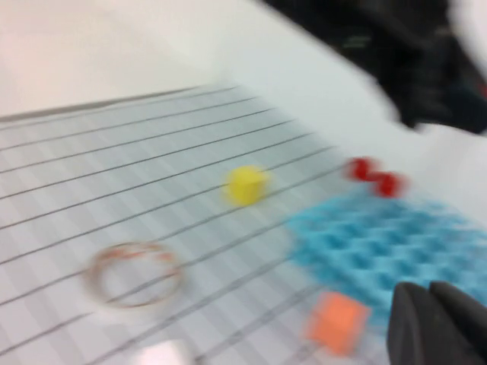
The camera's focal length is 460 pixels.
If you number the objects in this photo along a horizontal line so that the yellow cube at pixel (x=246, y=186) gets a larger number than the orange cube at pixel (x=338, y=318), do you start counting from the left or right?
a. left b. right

b

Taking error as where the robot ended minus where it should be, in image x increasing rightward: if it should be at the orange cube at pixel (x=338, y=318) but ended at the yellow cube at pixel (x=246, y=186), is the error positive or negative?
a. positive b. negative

b

